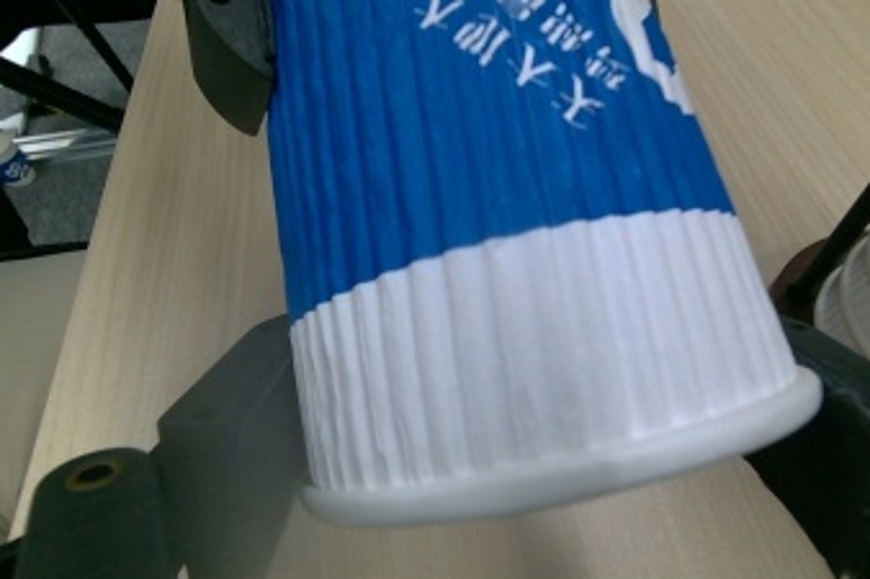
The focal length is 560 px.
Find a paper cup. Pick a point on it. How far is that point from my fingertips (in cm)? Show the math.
Where the fingertips would meet: at (516, 340), depth ≈ 11.2 cm
Paper cup: at (544, 353), depth ≈ 5.3 cm
Ahead = object depth - fingertip depth = 5.3 - 11.2 = -5.9 cm
Right of the fingertips ≈ -0.2 cm
Down from the fingertips ≈ -0.2 cm
Total distance = sqrt(ahead^2 + right^2 + down^2) = sqrt((-5.9)^2 + (-0.2)^2 + (-0.2)^2) = 5.9 cm
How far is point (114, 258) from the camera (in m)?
0.213
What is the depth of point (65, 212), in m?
1.095
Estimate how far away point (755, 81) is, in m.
0.270
